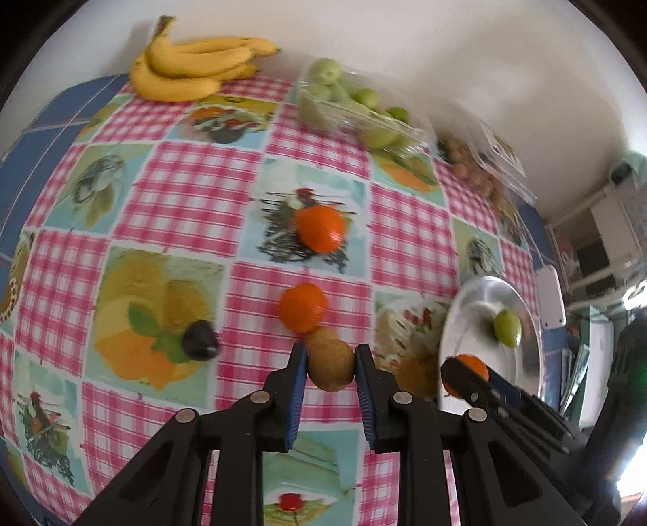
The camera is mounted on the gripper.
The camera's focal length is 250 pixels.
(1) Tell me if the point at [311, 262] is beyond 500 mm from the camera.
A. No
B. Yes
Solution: A.
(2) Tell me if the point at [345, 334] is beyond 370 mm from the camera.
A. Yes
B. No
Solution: B.
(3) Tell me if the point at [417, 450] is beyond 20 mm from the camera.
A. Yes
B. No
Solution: A.
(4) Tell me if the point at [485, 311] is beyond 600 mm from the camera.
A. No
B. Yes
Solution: A.
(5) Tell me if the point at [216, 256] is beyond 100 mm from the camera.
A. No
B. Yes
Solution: B.
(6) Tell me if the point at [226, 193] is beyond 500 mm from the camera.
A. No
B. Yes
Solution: A.
